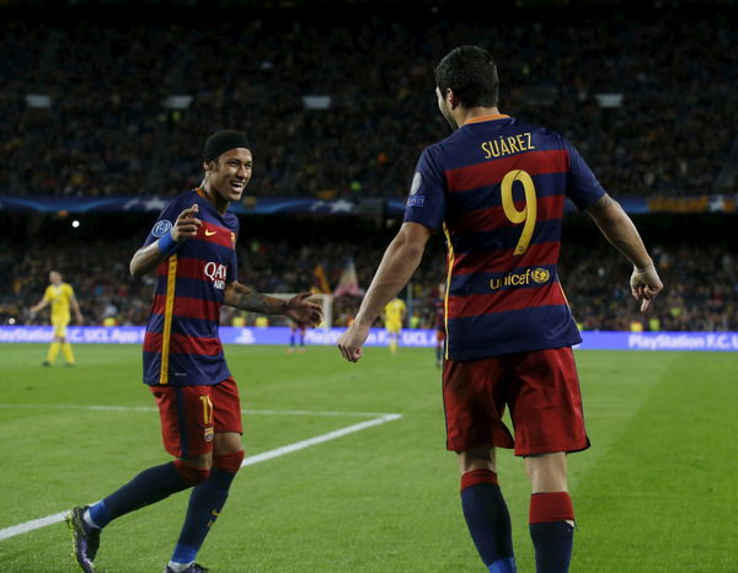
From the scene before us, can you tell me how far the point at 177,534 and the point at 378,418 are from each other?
7249 mm

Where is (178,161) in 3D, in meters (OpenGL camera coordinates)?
(-8.20, 5.39, -48.06)

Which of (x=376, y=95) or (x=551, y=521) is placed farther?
(x=376, y=95)

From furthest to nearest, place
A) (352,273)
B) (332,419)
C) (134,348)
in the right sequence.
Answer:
1. (352,273)
2. (134,348)
3. (332,419)

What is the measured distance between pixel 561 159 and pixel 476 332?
76 centimetres

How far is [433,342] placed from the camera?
38.8 m

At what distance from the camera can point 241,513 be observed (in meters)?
7.41

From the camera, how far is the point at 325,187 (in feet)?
152

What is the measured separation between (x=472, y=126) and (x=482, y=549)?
166 cm

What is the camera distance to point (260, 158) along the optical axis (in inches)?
1877

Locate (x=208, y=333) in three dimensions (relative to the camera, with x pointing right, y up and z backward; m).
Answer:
(-0.80, -0.24, -5.58)

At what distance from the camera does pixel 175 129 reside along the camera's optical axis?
1939 inches

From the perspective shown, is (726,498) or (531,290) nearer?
(531,290)

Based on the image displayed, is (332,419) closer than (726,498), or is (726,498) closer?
(726,498)

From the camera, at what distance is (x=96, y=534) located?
5625mm

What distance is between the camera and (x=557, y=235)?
4.45 m

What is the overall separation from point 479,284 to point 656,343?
1364 inches

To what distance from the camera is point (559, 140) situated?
4.40 metres

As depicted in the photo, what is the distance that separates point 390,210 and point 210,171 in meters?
39.3

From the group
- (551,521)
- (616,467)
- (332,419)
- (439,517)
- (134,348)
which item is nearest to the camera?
(551,521)

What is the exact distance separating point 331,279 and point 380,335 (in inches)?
309

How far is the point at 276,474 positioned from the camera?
9.19 m

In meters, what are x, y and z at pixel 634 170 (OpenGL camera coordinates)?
(10.62, 4.66, -44.62)
